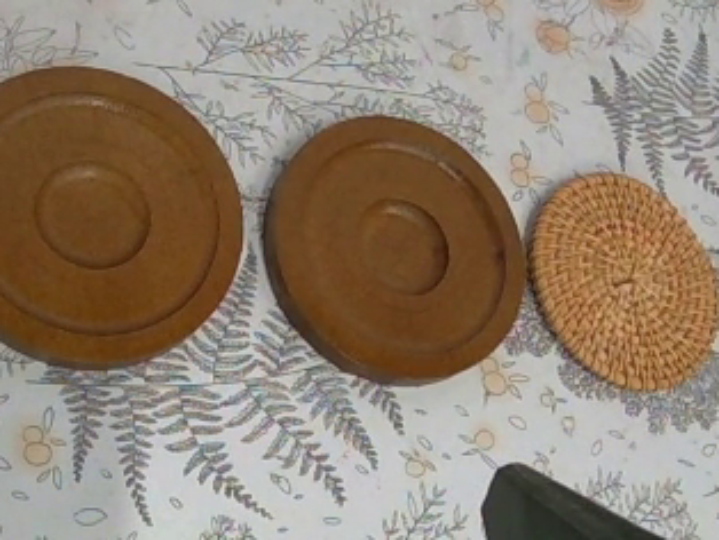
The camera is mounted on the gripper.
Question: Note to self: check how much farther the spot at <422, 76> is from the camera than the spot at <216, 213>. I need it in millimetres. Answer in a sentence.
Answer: The spot at <422, 76> is 77 millimeters farther back.

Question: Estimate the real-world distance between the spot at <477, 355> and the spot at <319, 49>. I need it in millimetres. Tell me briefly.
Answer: Roughly 143 millimeters.

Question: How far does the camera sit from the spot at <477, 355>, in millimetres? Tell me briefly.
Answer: 352 millimeters from the camera.

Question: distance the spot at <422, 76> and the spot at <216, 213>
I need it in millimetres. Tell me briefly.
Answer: Roughly 126 millimeters.

